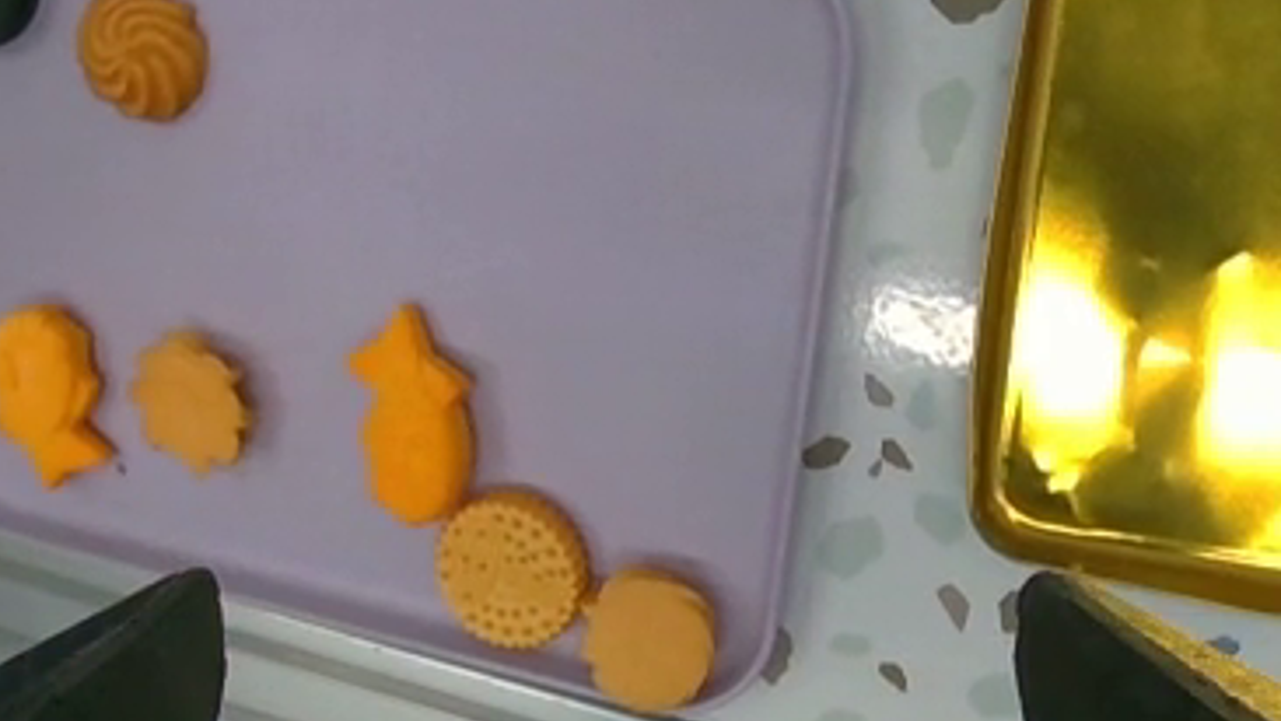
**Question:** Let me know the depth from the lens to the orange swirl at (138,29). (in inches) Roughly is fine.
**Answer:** 16 in

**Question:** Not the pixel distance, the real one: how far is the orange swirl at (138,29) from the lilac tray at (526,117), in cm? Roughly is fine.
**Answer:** 12 cm

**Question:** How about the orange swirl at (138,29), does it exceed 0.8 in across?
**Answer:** yes

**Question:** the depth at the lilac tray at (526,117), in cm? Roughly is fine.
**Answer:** 37 cm

